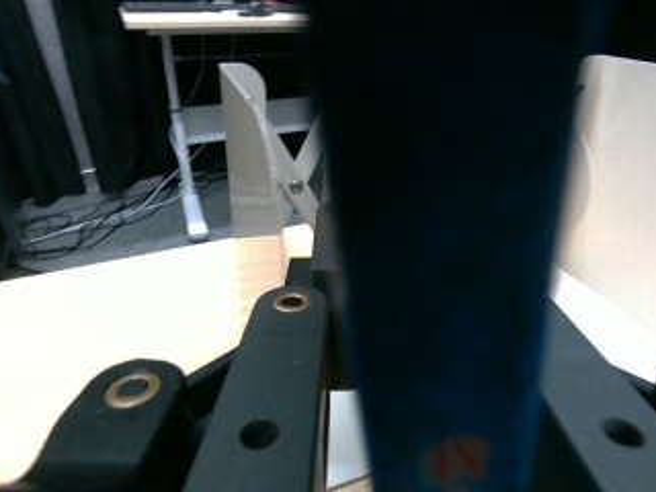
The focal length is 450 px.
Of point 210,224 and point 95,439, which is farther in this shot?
point 210,224

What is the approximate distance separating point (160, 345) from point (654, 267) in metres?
0.333

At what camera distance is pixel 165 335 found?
30.0cm

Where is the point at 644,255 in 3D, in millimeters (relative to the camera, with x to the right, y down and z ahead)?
(218, 6, 294)

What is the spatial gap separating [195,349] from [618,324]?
0.293 meters

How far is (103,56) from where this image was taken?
67.27 inches

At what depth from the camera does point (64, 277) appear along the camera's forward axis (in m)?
0.353

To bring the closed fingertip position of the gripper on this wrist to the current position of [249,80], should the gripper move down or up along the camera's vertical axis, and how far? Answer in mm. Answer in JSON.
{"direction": "up", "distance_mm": 93}

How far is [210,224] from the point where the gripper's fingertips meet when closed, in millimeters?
1662

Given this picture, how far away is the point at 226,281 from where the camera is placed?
353mm

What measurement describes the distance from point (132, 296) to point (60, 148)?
175.1 cm

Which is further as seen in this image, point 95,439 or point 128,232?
point 128,232

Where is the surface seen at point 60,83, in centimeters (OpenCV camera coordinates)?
(-100.7, -61.5, 170.9)

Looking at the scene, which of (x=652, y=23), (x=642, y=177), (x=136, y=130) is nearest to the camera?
(x=642, y=177)

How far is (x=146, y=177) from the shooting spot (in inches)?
78.67

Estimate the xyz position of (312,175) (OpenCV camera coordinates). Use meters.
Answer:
(-0.009, -0.045, 0.284)

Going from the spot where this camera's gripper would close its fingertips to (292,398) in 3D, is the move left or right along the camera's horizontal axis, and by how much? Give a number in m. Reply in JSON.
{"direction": "left", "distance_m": 0.021}

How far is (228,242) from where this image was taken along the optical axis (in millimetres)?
402

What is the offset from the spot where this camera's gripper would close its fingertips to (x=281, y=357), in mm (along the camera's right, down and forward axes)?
(-23, 10, -47)

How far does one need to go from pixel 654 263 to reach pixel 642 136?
8.6 centimetres

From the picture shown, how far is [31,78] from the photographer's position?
163.2 centimetres

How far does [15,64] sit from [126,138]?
422 mm

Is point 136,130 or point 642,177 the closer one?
point 642,177

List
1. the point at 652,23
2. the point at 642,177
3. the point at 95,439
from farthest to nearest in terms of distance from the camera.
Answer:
the point at 652,23, the point at 642,177, the point at 95,439

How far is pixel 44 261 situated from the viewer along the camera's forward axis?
1481mm

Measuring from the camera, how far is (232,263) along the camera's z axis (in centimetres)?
37.5

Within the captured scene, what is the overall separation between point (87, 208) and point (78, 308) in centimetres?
168.5
